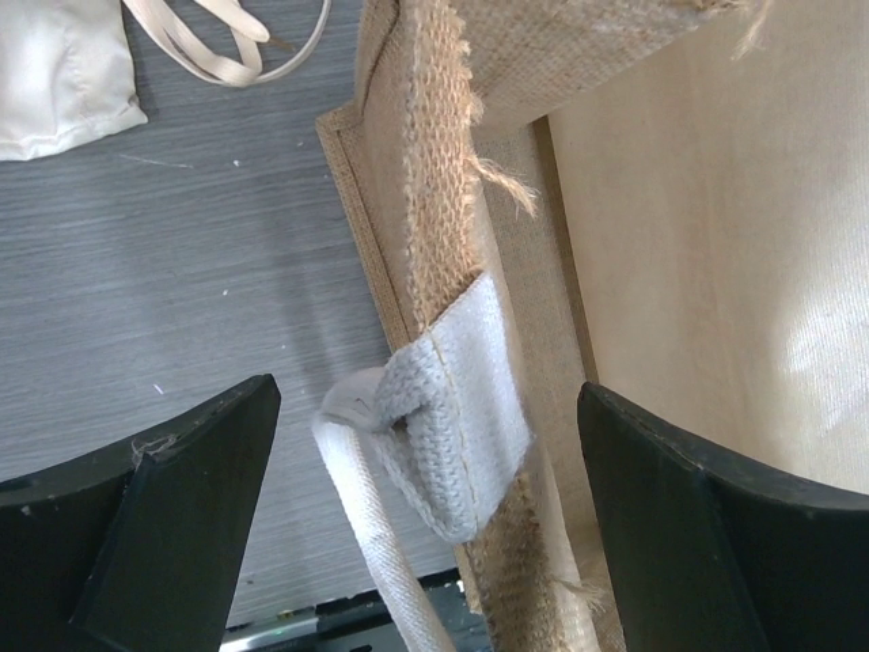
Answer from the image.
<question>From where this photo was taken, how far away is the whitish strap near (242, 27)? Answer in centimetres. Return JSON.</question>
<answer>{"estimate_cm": 27.5}</answer>
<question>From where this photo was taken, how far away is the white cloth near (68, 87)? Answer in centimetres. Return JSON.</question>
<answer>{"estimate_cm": 26.0}</answer>
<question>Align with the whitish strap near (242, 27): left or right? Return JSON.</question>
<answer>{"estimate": "left"}</answer>
